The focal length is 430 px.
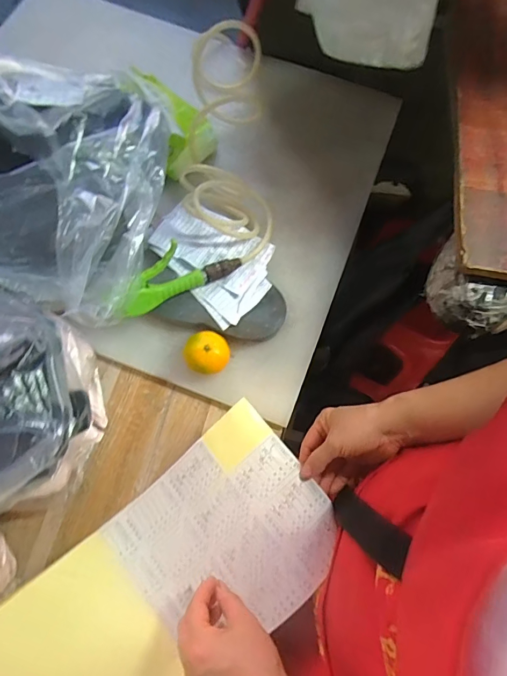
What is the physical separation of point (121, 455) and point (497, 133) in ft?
1.85

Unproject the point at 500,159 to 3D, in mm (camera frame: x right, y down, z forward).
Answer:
(258, -186, 444)

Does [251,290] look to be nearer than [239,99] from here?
Yes

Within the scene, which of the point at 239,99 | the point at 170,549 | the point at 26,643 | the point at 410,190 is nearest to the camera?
the point at 26,643

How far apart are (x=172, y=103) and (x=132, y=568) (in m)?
0.61

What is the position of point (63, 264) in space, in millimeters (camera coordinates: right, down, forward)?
(-198, -77, 445)

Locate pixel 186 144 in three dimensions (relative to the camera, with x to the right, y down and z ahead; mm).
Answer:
(-94, -270, 596)

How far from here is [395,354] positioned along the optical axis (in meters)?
0.97

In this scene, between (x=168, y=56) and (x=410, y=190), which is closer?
(x=168, y=56)

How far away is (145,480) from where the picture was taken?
1.712 feet

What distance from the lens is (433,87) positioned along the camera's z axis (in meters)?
0.76

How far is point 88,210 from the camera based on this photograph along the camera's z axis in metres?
0.45

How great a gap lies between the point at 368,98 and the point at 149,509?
2.363 ft

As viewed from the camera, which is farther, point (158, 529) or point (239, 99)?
point (239, 99)

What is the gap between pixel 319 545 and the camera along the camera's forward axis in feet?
1.49

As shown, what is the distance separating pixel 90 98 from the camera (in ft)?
1.59

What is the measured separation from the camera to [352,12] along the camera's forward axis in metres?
0.42

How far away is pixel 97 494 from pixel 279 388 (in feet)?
0.84

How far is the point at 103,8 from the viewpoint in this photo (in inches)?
27.90

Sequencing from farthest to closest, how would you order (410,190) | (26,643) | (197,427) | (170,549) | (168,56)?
1. (410,190)
2. (168,56)
3. (197,427)
4. (170,549)
5. (26,643)

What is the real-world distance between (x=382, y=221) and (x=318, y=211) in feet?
1.60

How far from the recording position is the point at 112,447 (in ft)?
1.76

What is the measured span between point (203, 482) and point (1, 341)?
0.868 ft
